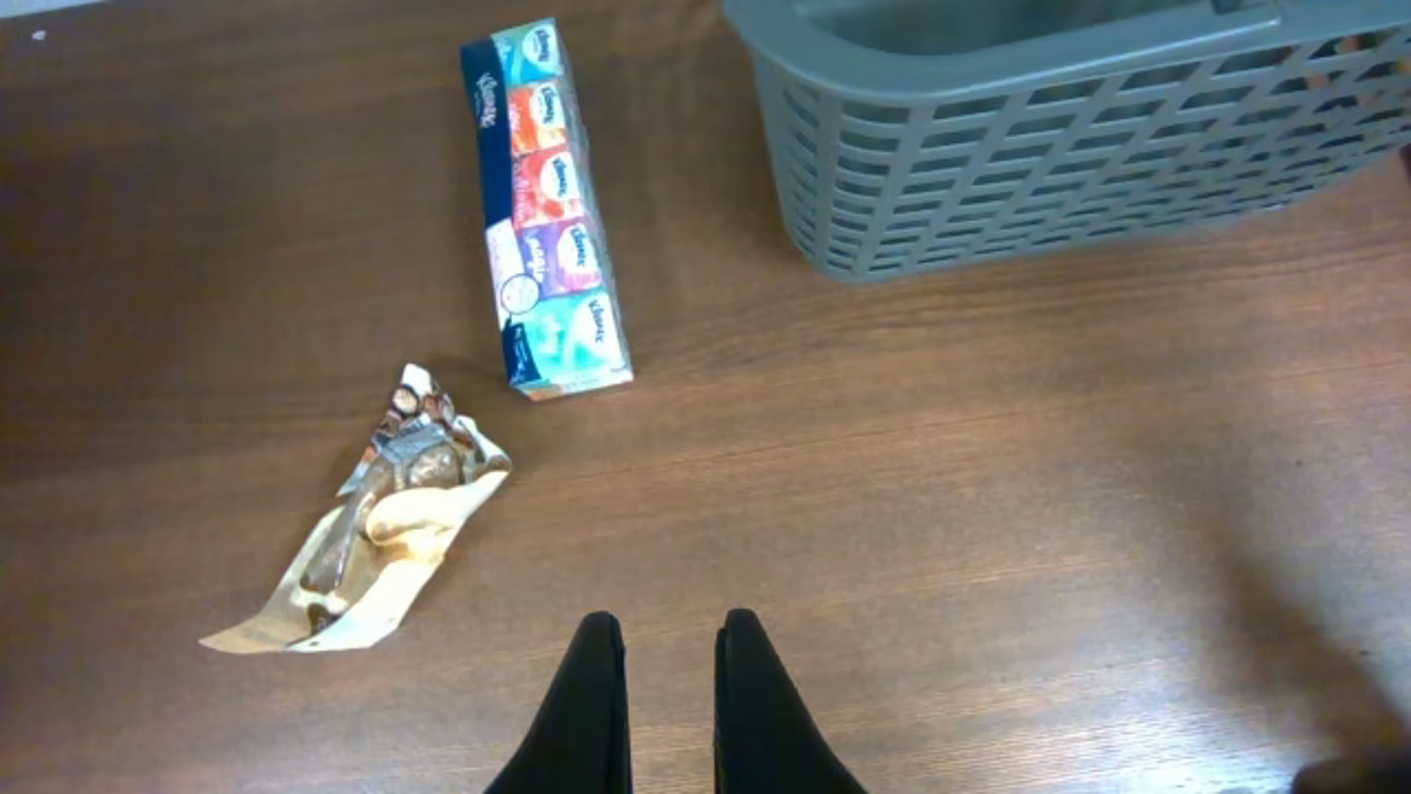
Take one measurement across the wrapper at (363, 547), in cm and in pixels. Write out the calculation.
Physical size ≈ 17.4 cm
Opposite edges: (287, 649), (462, 416)
Size in pixels = √((462 - 287)² + (649 - 416)²) = 291 px
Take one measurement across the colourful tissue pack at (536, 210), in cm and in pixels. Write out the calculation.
Physical size ≈ 7.3 cm
Opposite edges: (485, 221), (593, 200)
Size in pixels = √((593 - 485)² + (221 - 200)²) = 110 px
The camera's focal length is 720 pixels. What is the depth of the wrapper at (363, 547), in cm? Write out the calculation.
Depth = focal length · physical size / size in pixels = 720 · 17.4 / 291 = 43.1 cm
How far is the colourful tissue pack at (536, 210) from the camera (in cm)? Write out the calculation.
Depth = focal length · physical size / size in pixels = 720 · 7.3 / 110 = 47.8 cm
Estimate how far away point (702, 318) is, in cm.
50.9
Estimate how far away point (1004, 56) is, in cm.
22.7
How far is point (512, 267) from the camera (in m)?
0.467
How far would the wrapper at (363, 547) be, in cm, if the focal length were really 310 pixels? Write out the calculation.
Depth = focal length · physical size / size in pixels = 310 · 17.4 / 291 = 18.5 cm
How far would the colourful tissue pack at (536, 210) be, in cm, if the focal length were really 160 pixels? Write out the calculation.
Depth = focal length · physical size / size in pixels = 160 · 7.3 / 110 = 10.6 cm
